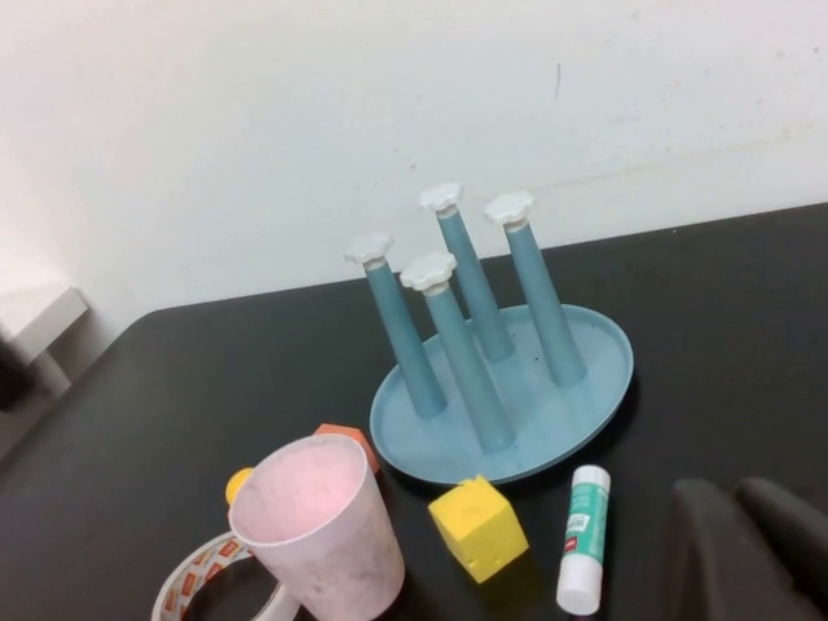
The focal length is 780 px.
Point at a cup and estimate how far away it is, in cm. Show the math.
Pixel: (308, 511)
Edge pixels: (267, 458), (397, 594)
Size in the image = sqrt((397 - 267)**2 + (594 - 458)**2) = 188 px
Real size ~ 9.4 cm
Depth = focal length * real size / size in the image = 780 * 9.4 / 188 = 39.0 cm
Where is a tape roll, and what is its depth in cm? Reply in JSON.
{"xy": [220, 553], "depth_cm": 44.6}
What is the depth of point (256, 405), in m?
0.593
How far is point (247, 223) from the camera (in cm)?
71.5
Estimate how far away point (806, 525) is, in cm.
9.7
